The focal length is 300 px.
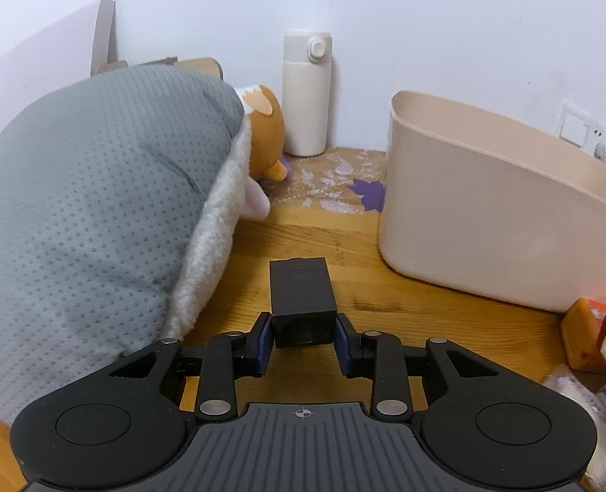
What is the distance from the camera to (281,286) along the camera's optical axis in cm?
15.1

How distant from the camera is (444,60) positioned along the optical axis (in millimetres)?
347

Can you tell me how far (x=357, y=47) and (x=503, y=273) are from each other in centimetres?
35.8

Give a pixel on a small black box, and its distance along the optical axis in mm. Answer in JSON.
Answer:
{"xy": [303, 299], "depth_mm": 142}

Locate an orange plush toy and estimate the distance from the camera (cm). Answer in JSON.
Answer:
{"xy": [267, 122], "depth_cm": 28.9}

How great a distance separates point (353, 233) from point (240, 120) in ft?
0.469

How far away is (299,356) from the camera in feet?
0.578

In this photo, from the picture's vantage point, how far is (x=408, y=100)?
291 mm

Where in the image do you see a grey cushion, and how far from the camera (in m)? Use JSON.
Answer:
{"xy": [104, 194], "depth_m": 0.118}

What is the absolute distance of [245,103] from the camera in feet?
0.906

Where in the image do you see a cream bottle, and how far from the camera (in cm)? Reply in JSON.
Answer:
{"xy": [307, 94], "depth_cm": 35.5}

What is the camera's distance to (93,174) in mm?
119

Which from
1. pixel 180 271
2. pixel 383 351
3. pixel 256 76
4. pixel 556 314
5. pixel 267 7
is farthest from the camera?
pixel 256 76

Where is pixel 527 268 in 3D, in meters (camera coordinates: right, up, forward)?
(0.164, -0.016, 0.174)

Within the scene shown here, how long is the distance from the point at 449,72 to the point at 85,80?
46.4cm

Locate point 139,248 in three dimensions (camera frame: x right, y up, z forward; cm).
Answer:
(-7.5, -0.1, 12.3)

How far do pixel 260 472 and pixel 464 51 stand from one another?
1.662ft

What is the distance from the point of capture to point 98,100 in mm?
149

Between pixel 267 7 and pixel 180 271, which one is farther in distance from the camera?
pixel 267 7

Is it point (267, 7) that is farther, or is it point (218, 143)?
point (267, 7)

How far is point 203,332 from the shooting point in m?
0.185
